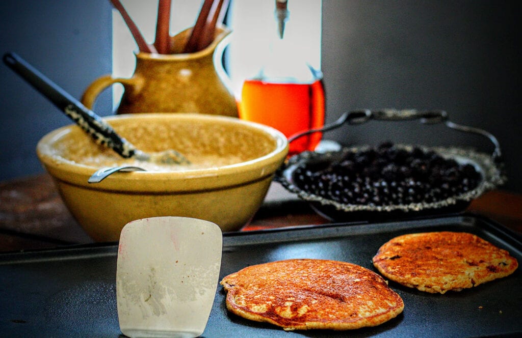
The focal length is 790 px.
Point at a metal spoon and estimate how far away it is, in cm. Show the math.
Location: (111, 171)
Endpoints: (87, 180), (142, 168)
Size in pixels = √((142 − 87)² + (180 − 168)²) = 56 px
True size ≈ 5.2 cm
Distance = focal length × true size ÷ size in pixels = 790 × 5.2 ÷ 56 = 73.4 cm
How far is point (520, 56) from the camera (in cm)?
115.9
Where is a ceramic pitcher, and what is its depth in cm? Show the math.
Location: (174, 81)
Endpoints: (83, 95), (225, 75)
Size in pixels = √((225 − 83)² + (95 − 75)²) = 143 px
True size ≈ 18.6 cm
Distance = focal length × true size ÷ size in pixels = 790 × 18.6 ÷ 143 = 102.8 cm
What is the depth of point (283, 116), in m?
1.07
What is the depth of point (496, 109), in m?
1.22
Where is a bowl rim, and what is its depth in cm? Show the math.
Location: (145, 177)
Endpoints: (41, 161), (285, 156)
Size in pixels = √((285 − 41)² + (161 − 156)²) = 244 px
True size ≈ 23.8 cm
Distance = focal length × true size ÷ size in pixels = 790 × 23.8 ÷ 244 = 77.1 cm
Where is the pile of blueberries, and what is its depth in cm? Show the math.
Location: (387, 176)
Endpoints: (293, 177), (481, 176)
Size in pixels = √((481 − 293)² + (177 − 176)²) = 188 px
True size ≈ 21.1 cm
Distance = focal length × true size ÷ size in pixels = 790 × 21.1 ÷ 188 = 88.7 cm
